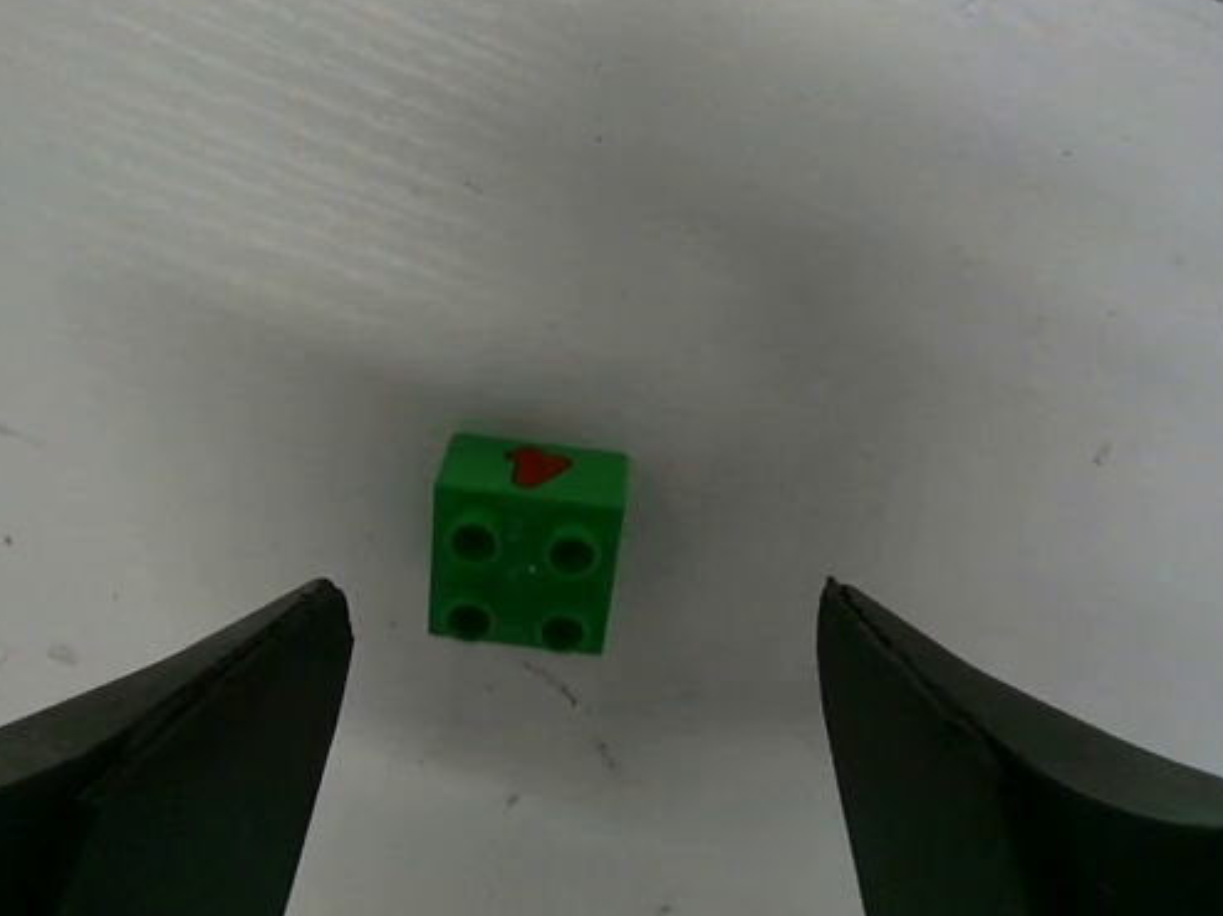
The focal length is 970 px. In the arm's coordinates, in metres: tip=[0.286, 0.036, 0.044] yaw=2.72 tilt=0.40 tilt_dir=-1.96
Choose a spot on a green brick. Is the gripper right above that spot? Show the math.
Green brick: pixel (531, 513)
Going straight down, the gripper lands at: (585, 564)
Error right in the image ≈ -0.008 m
Error up in the image ≈ 0.008 m
Image right, in the arm's axes = (cos(yaw), sin(yaw)) = (cos(2.72), sin(2.72)) = (-0.912, 0.409)
Image up, in the arm's axes = (-sin(yaw), cos(yaw)) = (-0.409, -0.912)
Move = error right × image right + error up × image up = -0.008 × (-0.912, 0.409) + 0.008 × (-0.409, -0.912) = (0.004, -0.011) m
Goal = tip + move = (0.286, 0.036) + (0.004, -0.011) = (0.290, 0.025) m
Distance to move = √(0.004² + (-0.011)²) = 0.012 m
Lined up (within 0.02 m)? 0.012 < 0.02, so yes
